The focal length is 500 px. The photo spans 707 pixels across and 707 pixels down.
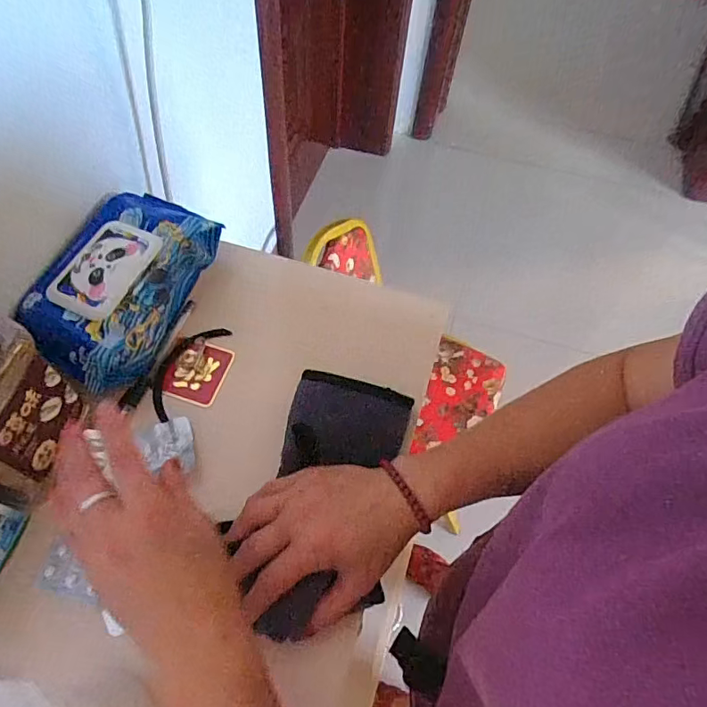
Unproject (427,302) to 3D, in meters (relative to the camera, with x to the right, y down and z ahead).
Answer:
(0.070, -0.048, 0.495)

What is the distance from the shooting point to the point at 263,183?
920mm

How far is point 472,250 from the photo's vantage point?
200.3 centimetres

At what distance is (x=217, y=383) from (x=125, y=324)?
89mm

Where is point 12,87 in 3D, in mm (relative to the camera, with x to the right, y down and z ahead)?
(-322, -250, 464)

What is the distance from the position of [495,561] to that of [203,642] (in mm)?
169

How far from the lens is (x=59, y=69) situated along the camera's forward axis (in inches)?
18.00

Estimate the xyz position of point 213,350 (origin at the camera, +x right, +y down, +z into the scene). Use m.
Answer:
(-0.126, -0.002, 0.442)

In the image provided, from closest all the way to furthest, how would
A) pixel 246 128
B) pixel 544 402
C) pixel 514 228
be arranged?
pixel 544 402 < pixel 246 128 < pixel 514 228

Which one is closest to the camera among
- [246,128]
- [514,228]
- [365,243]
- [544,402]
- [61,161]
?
[544,402]

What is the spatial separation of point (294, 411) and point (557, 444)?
0.613ft

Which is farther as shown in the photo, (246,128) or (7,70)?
(246,128)

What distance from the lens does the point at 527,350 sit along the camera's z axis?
1.638m

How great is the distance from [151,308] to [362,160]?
1.716m

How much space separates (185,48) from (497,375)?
830 mm

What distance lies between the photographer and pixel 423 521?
331mm

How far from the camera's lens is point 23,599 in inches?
13.69

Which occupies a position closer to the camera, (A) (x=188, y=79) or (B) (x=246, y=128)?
(A) (x=188, y=79)

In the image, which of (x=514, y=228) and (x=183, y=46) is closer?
(x=183, y=46)

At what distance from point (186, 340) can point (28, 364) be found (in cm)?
14.2

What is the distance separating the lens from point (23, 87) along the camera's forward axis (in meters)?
0.466

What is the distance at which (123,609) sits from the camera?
0.794ft

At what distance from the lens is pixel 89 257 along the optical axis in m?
0.414
